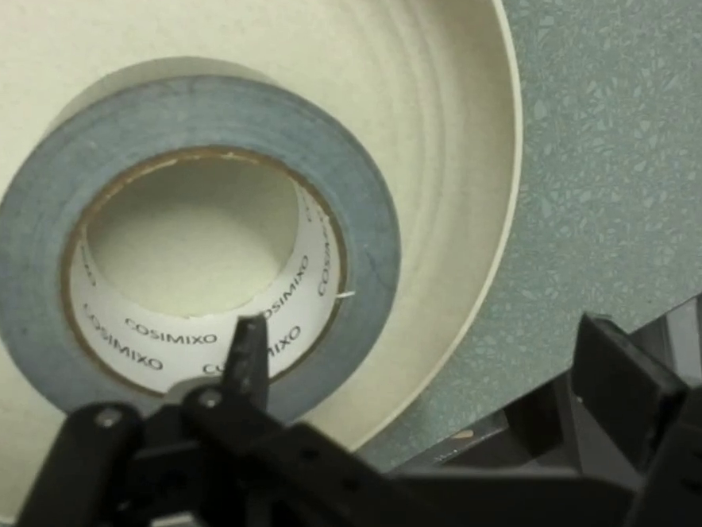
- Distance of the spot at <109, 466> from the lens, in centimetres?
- 9.2 centimetres
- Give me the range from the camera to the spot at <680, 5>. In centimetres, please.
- 24.8 centimetres
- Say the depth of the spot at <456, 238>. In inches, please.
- 8.9 inches
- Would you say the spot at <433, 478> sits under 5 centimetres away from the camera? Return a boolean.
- false
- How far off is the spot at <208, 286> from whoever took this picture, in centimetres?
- 21.9 centimetres
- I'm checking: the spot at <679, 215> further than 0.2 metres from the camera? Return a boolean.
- true
